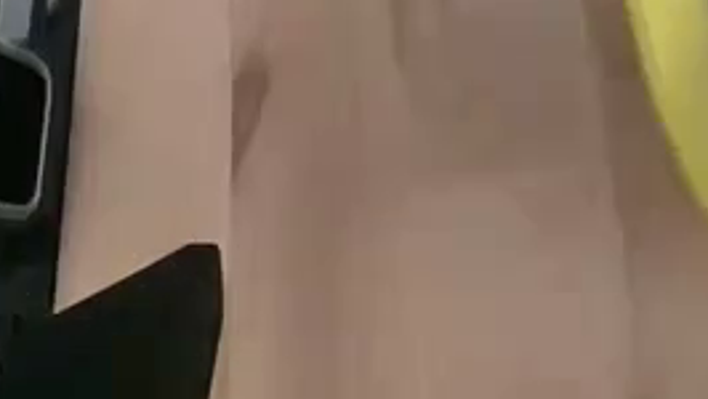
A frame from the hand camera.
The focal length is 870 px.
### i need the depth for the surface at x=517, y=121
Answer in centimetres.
Close to 17.2 cm.

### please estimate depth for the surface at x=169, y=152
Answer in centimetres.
Depth: 21.4 cm.

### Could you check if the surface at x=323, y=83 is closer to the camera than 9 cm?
No

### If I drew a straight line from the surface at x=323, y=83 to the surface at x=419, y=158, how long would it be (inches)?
It's about 1.3 in.

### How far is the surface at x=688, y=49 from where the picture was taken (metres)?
The depth is 0.155 m.

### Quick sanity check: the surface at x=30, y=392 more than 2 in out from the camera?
Yes

